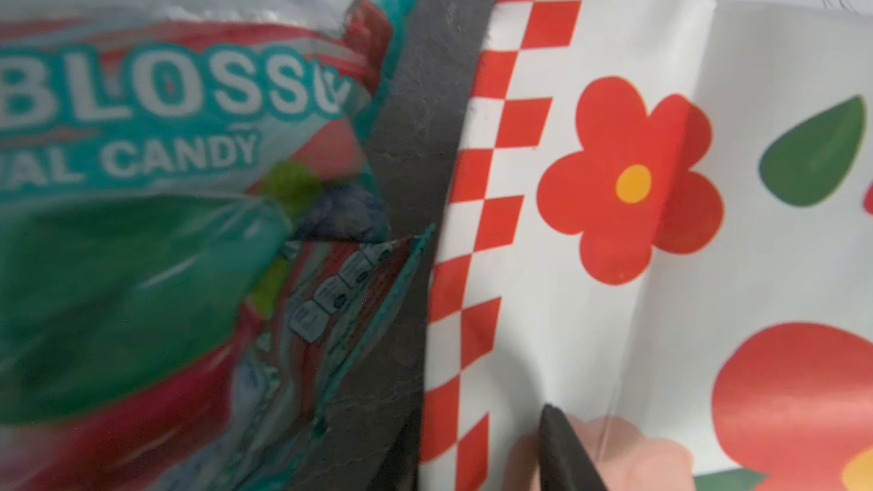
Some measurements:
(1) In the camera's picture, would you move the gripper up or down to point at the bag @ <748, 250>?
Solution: up
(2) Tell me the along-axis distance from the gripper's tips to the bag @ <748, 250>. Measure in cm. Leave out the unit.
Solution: 1.5
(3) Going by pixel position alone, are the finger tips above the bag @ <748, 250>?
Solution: no
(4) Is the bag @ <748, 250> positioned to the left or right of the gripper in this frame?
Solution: right
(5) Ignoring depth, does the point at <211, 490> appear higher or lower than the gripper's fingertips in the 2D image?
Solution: lower
